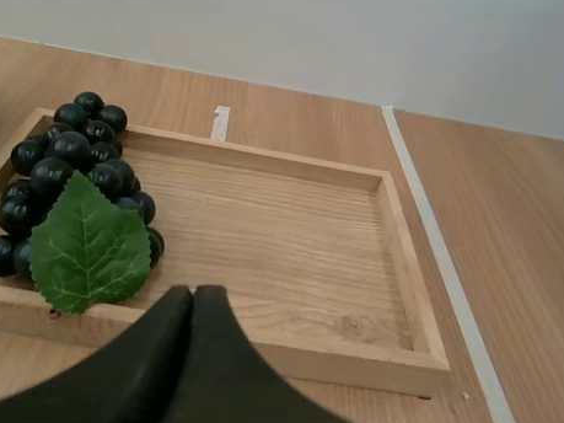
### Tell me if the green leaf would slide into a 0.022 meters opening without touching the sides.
nope

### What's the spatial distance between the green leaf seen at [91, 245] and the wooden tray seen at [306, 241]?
0.138 meters

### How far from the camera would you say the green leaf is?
0.215 meters

